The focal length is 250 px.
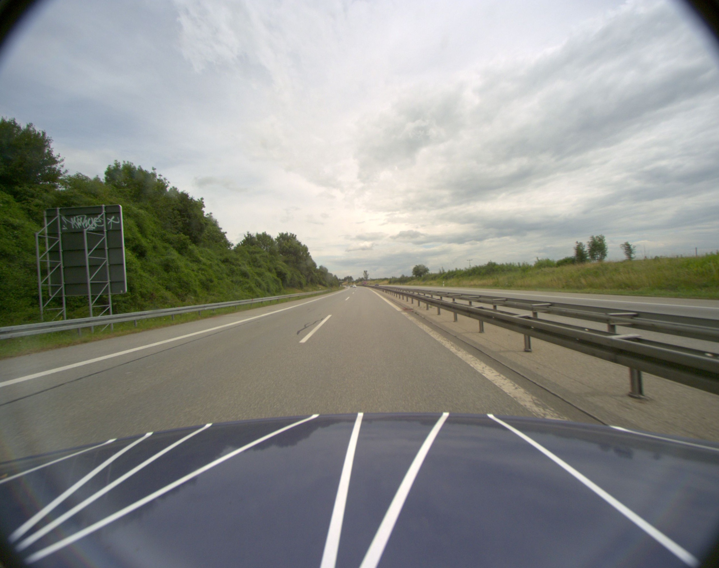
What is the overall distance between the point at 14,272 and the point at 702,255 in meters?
38.5

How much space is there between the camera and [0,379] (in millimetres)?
5109

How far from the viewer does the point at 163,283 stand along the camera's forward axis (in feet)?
58.3

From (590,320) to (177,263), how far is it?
2311 centimetres

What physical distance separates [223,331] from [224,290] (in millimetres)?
15337

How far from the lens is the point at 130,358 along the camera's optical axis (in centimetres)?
635

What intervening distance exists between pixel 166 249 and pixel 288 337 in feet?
62.4

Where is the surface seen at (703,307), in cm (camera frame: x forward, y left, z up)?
(1015, -1378, -83)

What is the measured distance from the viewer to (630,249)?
80.4 feet

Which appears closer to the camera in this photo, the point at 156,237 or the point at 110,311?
the point at 110,311

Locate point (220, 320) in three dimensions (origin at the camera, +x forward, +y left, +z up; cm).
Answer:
(1359, 755, -180)

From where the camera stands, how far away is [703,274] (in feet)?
52.6

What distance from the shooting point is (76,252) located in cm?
1089

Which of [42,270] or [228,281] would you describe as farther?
[228,281]

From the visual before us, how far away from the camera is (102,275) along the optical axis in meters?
10.9

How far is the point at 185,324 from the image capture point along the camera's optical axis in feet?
40.1

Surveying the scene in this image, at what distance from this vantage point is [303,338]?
789 centimetres

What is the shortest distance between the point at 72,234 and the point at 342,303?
51.8ft

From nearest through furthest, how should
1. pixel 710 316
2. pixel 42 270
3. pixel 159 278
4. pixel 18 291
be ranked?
pixel 710 316 → pixel 18 291 → pixel 42 270 → pixel 159 278

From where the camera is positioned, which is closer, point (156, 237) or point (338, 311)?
point (338, 311)

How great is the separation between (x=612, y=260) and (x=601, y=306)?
2009 cm

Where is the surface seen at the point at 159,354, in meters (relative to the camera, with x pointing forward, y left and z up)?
(6.63, 5.30, -1.78)

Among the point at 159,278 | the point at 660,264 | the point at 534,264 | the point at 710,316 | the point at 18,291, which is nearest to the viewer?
the point at 710,316
